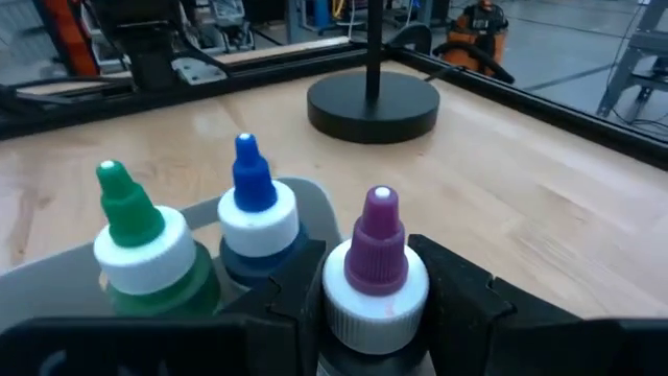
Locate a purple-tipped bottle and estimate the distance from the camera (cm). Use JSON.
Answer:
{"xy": [376, 262], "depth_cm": 7.7}

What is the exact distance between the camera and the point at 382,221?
2.93 inches

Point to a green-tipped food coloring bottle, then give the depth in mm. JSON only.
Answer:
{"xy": [134, 245], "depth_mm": 102}

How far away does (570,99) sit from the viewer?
8.247 ft

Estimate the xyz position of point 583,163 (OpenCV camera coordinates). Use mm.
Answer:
(234, -25, 317)

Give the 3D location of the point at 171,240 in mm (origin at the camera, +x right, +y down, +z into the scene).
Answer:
(-51, 16, 106)

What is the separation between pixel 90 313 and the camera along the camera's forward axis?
13.3 cm

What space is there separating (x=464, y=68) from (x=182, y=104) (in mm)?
383

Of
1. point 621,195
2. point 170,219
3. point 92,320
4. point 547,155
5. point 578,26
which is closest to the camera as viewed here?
point 92,320

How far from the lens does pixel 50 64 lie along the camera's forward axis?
1.972 m

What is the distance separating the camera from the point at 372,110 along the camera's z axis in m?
0.353

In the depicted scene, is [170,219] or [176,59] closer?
[170,219]

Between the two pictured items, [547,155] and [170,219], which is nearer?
[170,219]

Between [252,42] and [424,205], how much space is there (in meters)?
1.946

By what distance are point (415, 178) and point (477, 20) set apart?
2659 mm

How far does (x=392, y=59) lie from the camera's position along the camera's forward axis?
0.569m

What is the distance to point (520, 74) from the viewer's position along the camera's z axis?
2.934 m

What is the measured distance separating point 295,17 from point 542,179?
7.676 feet

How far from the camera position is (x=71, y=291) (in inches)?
5.05
